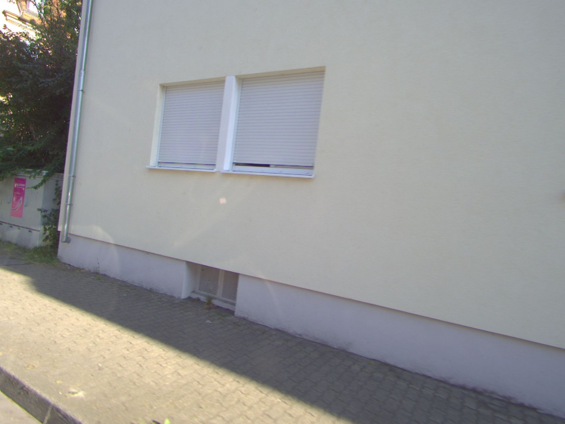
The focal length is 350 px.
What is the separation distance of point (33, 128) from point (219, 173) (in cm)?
673

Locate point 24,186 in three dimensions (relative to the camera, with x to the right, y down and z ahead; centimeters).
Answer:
(-561, -53, 785)

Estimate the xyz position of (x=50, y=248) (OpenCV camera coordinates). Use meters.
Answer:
(-4.50, 0.68, 6.93)

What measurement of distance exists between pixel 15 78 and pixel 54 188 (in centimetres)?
227

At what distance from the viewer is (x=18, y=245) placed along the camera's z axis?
25.7 ft

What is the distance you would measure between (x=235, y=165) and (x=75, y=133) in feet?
11.6

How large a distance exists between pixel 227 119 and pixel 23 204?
5830 mm

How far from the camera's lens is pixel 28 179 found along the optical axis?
766cm

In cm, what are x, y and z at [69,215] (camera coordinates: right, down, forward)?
(-388, 6, 650)

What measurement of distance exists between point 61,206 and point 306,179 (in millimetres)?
6034

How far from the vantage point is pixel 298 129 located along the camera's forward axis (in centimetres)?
442

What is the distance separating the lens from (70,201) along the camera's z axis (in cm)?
650

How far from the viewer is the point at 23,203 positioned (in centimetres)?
784

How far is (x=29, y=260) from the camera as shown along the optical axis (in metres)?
6.65

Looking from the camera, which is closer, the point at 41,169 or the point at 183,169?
the point at 183,169

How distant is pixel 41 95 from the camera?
7.68m

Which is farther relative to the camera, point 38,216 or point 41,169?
point 41,169

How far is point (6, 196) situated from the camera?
8262 mm

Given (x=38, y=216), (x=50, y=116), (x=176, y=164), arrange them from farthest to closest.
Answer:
(x=50, y=116)
(x=38, y=216)
(x=176, y=164)

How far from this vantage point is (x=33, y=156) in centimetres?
958

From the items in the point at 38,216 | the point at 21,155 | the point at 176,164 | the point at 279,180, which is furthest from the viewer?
the point at 21,155

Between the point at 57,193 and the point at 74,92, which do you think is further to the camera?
the point at 57,193

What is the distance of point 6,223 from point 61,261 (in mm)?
2709
